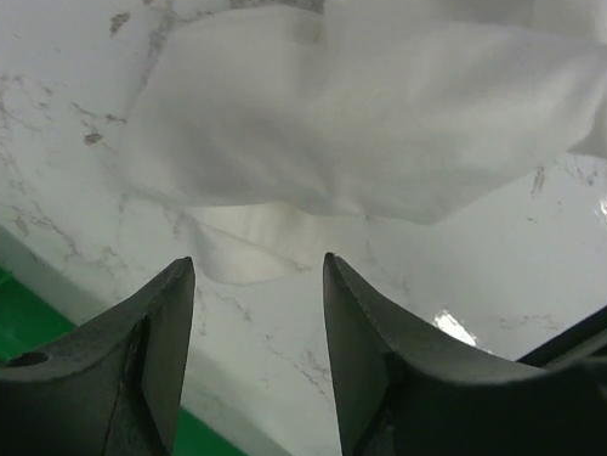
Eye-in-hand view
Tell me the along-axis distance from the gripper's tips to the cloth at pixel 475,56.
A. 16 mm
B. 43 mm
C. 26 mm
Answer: B
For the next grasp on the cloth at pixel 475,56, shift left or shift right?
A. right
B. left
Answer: A
